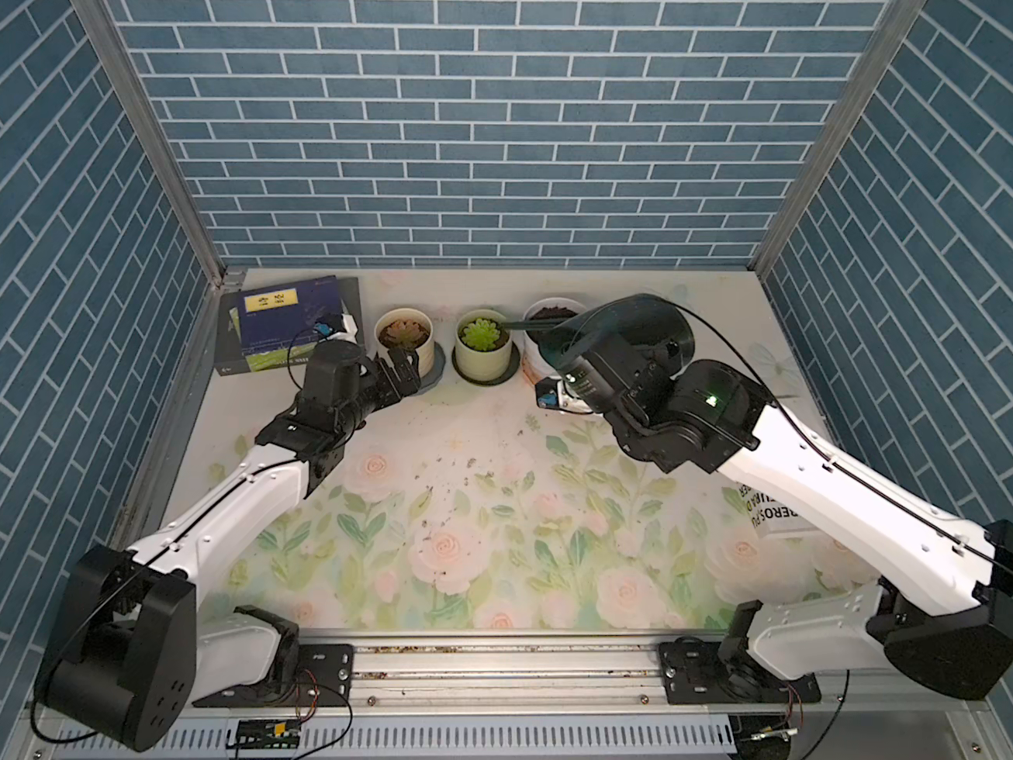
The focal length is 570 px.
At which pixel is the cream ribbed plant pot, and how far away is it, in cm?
(426, 354), 100.5 cm
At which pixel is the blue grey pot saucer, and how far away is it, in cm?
(430, 380), 104.3 cm
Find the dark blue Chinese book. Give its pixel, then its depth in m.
(281, 315), 1.053 m
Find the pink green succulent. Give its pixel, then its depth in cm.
(407, 333), 101.3 cm
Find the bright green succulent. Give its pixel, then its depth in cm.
(482, 333), 100.3 cm
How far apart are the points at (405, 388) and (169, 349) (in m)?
0.58
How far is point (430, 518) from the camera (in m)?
0.89
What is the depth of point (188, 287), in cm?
117.4
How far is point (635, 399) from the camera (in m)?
0.50
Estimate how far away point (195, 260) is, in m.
1.20
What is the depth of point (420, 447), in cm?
97.1
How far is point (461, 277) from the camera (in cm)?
124.4
